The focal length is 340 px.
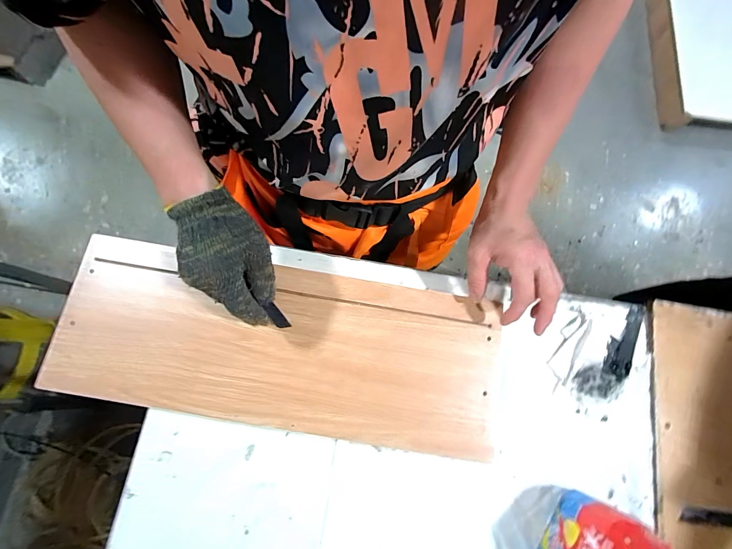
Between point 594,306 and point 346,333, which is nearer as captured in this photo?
point 346,333

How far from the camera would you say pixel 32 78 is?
1.468 metres

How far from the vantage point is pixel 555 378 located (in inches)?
16.89

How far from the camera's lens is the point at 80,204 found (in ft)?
4.544

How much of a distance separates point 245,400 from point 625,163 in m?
1.763

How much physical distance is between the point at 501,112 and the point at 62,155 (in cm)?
180.6

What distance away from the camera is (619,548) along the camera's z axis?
1.017ft

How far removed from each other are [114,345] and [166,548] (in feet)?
0.762

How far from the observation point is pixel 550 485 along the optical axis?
0.402 metres

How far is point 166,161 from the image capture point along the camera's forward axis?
30.6 cm

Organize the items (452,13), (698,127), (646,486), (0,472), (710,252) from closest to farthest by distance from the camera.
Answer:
(452,13)
(646,486)
(0,472)
(710,252)
(698,127)

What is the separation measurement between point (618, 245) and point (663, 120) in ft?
2.036

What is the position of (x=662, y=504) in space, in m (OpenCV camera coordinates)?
(0.345, 0.268, 0.395)

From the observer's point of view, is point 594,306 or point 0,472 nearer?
point 594,306

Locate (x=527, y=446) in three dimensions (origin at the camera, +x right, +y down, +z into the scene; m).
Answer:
(0.194, 0.207, 0.409)

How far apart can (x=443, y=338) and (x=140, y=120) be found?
37.9 cm

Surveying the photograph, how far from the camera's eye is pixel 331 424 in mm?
382

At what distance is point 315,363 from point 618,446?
0.377 m

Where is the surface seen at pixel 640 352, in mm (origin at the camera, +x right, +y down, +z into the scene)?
(354, 100, 438)

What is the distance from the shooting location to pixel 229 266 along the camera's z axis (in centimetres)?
31.1

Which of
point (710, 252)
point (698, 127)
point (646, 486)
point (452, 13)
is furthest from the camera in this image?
point (698, 127)

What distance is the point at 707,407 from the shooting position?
0.422 metres

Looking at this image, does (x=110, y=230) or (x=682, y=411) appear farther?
(x=110, y=230)
